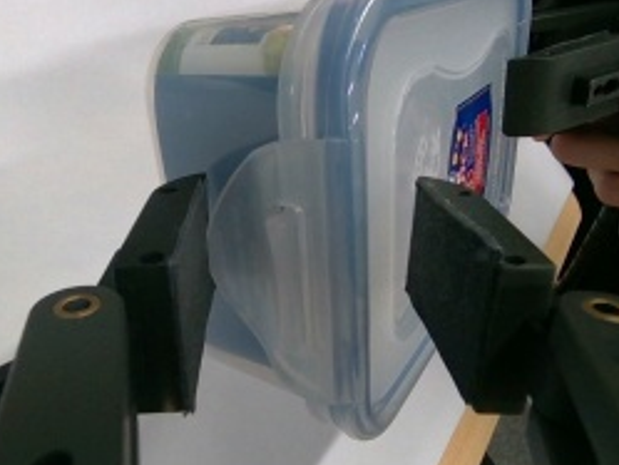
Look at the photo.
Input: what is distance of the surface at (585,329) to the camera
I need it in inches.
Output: I'd estimate 2.8 in.
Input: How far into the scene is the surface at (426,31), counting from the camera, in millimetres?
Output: Looks like 130 mm.
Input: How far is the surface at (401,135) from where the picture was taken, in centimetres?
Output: That's 13.1 cm.
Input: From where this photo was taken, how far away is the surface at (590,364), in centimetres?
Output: 6.5 cm, roughly.
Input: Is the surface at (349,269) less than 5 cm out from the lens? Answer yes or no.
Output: No
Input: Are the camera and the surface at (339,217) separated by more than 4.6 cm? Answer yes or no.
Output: Yes
